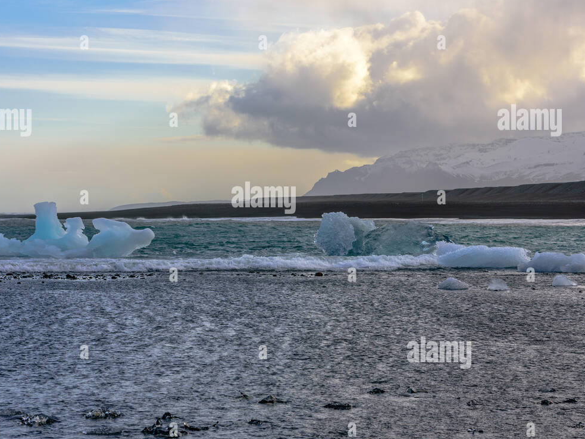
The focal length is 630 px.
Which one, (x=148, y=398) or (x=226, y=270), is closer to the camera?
(x=148, y=398)

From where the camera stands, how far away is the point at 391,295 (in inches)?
588

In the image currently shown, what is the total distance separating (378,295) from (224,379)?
808cm

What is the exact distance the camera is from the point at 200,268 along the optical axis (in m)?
21.5

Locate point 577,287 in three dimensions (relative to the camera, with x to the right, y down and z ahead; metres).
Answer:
(7.43, 1.77, 16.81)

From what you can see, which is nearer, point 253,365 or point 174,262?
point 253,365

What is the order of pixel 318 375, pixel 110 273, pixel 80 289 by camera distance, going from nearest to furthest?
1. pixel 318 375
2. pixel 80 289
3. pixel 110 273

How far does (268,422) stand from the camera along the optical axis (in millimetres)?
5728

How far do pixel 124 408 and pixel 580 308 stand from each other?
1024 centimetres

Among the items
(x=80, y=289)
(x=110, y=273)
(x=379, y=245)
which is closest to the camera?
(x=80, y=289)

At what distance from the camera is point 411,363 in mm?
8281

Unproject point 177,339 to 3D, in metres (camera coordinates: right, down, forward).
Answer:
(-1.78, 1.86, 9.69)

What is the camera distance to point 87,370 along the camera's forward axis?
7713 millimetres

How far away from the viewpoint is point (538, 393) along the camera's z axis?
6.86 meters

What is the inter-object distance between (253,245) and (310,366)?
2391 cm

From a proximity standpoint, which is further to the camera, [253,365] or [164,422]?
[253,365]

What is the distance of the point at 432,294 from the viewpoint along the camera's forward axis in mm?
15050

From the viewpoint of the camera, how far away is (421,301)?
14.0 m

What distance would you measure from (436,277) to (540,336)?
8897 millimetres

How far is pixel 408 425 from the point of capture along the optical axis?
18.8 feet

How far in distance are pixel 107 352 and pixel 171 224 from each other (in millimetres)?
54504

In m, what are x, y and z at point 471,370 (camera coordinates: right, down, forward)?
(2.23, 1.88, 7.95)

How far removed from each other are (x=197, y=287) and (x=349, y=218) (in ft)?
41.5
